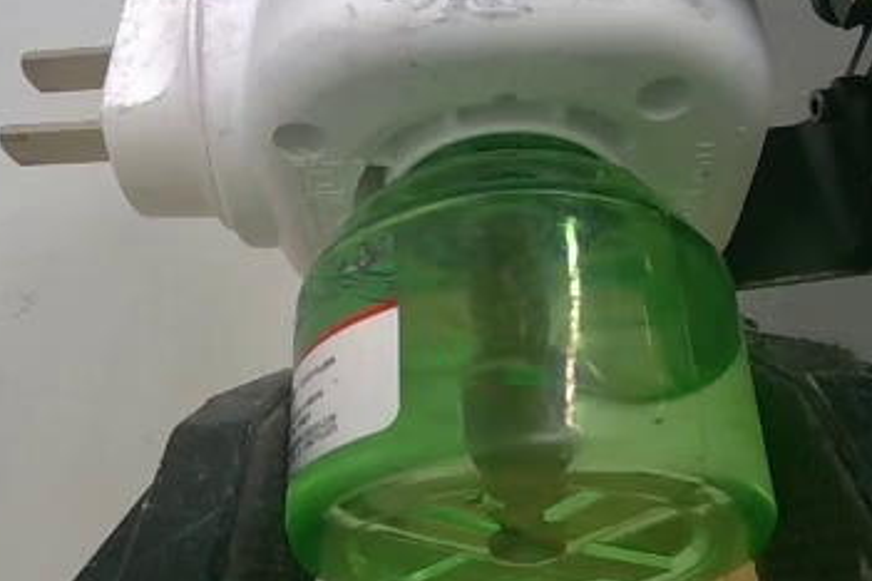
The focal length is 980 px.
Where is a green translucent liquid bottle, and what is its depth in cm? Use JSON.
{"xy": [527, 435], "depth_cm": 7.1}
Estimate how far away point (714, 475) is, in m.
0.07
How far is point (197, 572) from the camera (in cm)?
6.8
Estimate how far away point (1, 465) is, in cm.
20.1
